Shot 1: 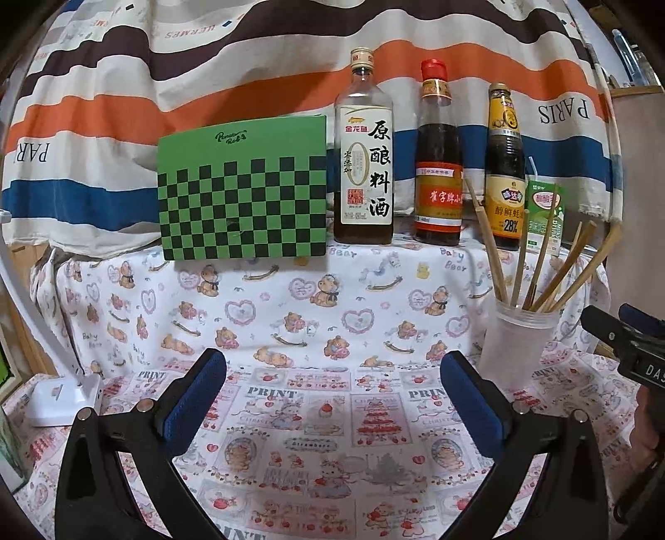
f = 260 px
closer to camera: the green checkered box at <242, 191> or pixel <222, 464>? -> Pixel <222, 464>
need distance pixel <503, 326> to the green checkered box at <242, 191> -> Approximately 0.296 m
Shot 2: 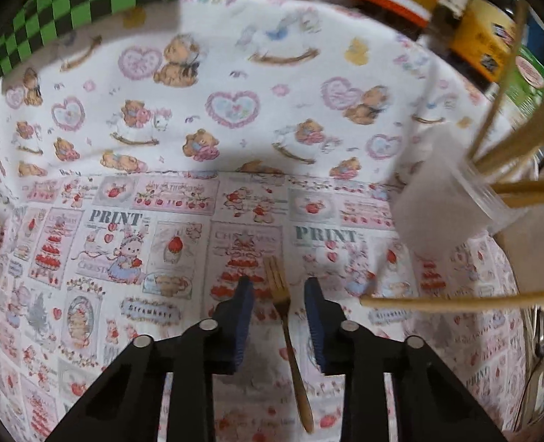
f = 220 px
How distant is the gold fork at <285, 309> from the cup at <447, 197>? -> Approximately 0.145 m
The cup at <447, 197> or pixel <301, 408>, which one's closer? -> Pixel <301, 408>
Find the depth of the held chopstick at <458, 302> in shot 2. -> Approximately 0.083 m
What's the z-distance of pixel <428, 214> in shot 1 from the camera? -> Approximately 0.289 m
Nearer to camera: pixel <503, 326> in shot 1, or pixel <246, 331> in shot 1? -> Pixel <503, 326> in shot 1
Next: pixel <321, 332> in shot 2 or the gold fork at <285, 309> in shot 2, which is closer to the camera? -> Pixel <321, 332> in shot 2
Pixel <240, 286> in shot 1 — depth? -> Approximately 0.264 m
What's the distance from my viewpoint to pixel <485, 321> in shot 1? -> Approximately 0.293 m
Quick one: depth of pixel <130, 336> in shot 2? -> Approximately 0.109 m
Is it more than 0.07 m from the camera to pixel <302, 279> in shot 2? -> Yes
